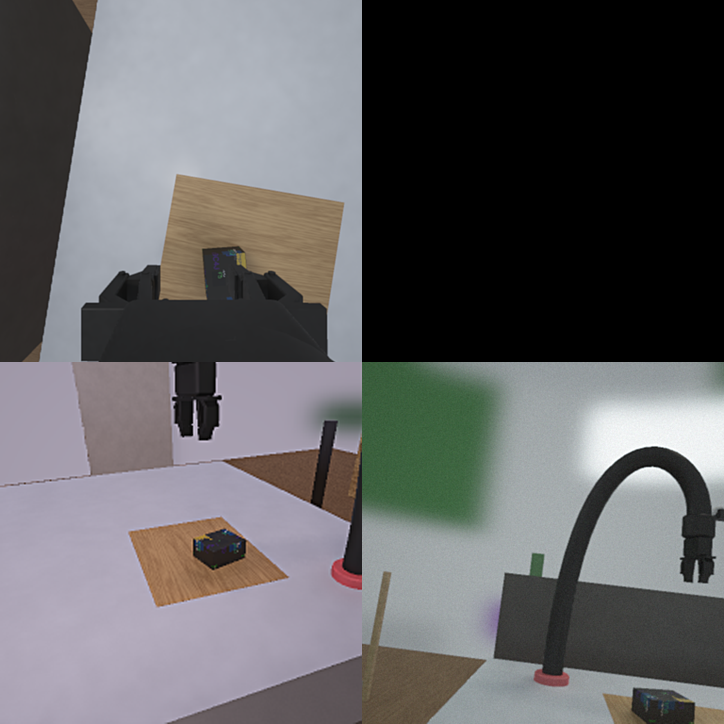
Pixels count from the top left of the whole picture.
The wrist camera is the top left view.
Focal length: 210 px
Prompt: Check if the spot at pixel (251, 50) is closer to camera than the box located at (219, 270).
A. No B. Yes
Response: A. No

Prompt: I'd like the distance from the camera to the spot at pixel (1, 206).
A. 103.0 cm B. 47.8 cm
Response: B. 47.8 cm

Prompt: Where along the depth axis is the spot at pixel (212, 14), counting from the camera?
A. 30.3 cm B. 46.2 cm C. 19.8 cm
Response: B. 46.2 cm

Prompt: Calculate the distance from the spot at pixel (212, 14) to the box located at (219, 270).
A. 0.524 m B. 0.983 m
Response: A. 0.524 m

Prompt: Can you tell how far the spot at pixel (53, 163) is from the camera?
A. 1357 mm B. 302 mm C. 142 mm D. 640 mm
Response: D. 640 mm

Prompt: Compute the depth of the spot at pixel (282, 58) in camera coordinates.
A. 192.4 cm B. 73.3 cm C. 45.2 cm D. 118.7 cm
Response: C. 45.2 cm

